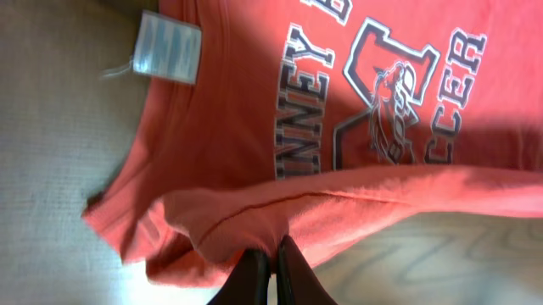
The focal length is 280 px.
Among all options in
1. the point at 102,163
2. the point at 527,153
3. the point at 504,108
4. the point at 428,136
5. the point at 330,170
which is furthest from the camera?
the point at 527,153

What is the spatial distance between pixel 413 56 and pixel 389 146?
0.09m

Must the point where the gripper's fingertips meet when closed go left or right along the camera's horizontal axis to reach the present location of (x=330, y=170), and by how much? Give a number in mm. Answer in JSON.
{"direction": "right", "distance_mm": 50}

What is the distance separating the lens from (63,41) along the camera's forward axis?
0.473 feet

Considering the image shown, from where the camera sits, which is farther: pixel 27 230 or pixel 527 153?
pixel 527 153

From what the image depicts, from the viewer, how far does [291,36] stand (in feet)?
0.65

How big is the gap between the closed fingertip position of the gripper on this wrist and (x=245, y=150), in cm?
11.4

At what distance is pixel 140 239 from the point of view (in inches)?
6.95

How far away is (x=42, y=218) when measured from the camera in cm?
15.7

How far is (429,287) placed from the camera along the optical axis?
1.208 feet

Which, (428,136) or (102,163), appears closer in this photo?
(102,163)

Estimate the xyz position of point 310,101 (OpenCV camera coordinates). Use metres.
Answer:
(0.029, -0.041, 0.219)

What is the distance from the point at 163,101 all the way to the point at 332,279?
0.758 ft

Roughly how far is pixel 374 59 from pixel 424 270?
281 mm

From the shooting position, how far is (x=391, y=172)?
0.659ft

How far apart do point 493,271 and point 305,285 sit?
54.7cm

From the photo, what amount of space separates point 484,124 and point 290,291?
1.244 feet

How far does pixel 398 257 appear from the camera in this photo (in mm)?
320

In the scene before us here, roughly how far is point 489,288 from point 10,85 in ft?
2.10

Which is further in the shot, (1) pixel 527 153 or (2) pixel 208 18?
(1) pixel 527 153

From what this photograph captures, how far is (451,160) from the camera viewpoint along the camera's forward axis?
317 mm

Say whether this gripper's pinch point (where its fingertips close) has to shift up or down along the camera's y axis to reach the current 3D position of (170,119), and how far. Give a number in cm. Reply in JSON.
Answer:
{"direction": "up", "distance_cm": 5.5}

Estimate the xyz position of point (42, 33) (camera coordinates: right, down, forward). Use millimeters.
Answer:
(-119, -62, 140)

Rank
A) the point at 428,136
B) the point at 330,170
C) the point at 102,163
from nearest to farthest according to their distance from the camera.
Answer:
1. the point at 102,163
2. the point at 330,170
3. the point at 428,136

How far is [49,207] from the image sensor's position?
0.16 m

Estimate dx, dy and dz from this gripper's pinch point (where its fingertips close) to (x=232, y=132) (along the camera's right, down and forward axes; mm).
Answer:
(-29, -48, 100)

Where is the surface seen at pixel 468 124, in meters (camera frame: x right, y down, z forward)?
(0.227, -0.034, 0.318)
